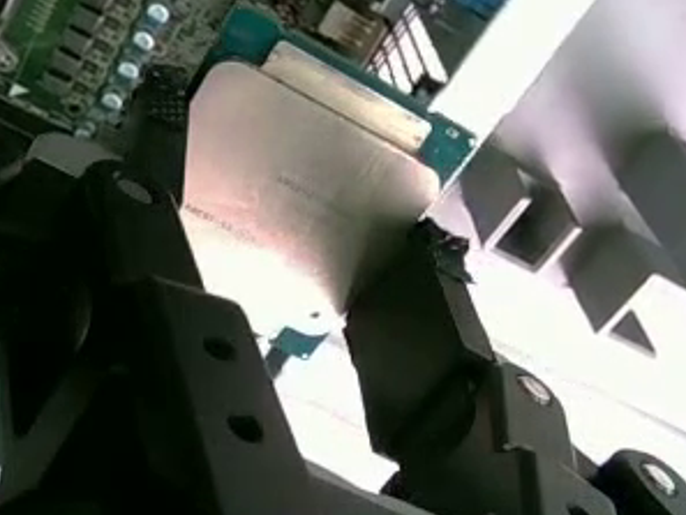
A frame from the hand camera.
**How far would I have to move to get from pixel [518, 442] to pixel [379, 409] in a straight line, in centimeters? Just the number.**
3.4

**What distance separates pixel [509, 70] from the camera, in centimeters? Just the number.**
21.2

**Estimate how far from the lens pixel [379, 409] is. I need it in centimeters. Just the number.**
14.0

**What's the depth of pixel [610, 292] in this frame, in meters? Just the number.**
0.418

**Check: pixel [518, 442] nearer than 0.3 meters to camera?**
Yes

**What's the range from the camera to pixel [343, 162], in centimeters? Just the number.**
14.9

